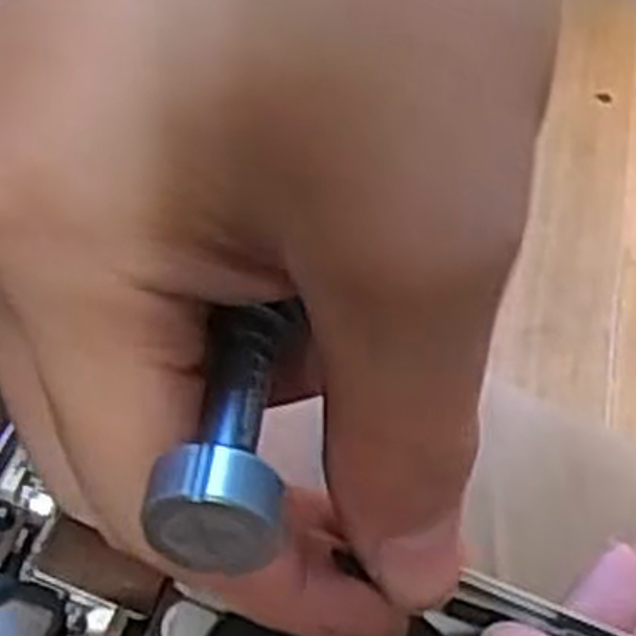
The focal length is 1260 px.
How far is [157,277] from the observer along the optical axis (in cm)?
15.4

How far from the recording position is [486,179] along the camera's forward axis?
0.15m

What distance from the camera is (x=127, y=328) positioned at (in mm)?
157

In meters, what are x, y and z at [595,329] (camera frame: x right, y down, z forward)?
(0.293, 0.014, 1.373)

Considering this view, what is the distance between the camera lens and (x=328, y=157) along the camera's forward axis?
152 millimetres

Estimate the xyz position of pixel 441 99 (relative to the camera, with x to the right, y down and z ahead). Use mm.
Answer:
(14, -26, 151)

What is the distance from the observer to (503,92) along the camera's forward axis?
0.504 ft

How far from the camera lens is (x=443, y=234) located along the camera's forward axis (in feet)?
0.51

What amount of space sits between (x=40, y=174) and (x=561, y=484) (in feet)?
1.09

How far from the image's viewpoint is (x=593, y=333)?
4.490 ft

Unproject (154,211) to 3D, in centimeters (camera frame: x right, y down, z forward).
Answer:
(-2.0, -1.3, 15.0)

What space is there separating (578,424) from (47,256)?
1.183ft

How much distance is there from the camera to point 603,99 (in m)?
1.67

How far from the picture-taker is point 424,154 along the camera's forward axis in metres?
0.15
